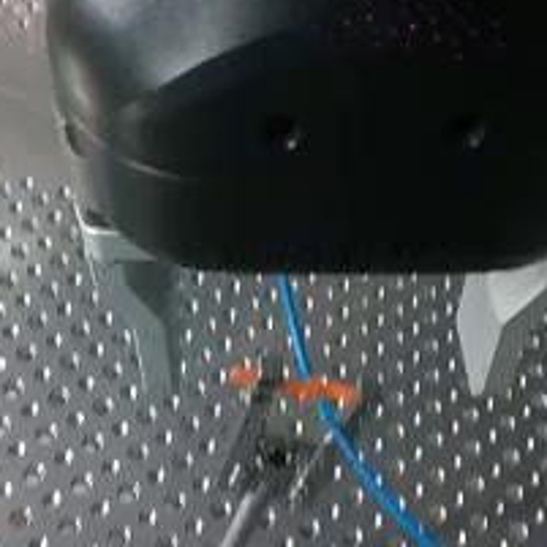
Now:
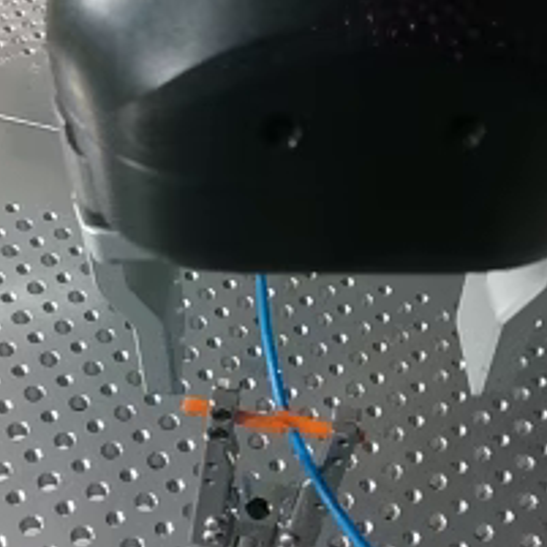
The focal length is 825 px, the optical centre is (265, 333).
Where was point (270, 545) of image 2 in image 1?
[285, 488]
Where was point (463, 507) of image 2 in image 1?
[419, 455]
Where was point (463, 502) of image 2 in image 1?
[419, 450]
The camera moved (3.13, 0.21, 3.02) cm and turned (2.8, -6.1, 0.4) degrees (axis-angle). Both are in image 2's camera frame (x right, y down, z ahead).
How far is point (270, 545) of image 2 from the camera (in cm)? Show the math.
Match in image 1: (285, 488)
Lens distortion: small
With the camera's turn undone = (285, 488) rotated by (-2.8, 6.1, -0.4) degrees = (375, 531)
Disparity in x = 375 - 270 = 105 px
Pixels from centre = 375 - 265 = 110 px
Depth = (focal length * move right - pixels from centre * move ahead) / disparity = (825 * 3.13 - 110 * 3.02) / 105 = (2582.25 - 332.2) / 105 = 2250.05 / 105 = 21.4 cm
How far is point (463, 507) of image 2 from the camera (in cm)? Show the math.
Match in image 1: (419, 455)
Lens distortion: small
With the camera's turn undone = (419, 455) rotated by (-2.8, 6.1, -0.4) degrees = (515, 499)
Disparity in x = 515 - 463 = 52 px
Pixels from centre = 515 - 265 = 250 px
Depth = (focal length * move right - pixels from centre * move ahead) / disparity = (825 * 3.13 - 250 * 3.02) / 52 = (2582.25 - 755) / 52 = 1827.25 / 52 = 35.1 cm
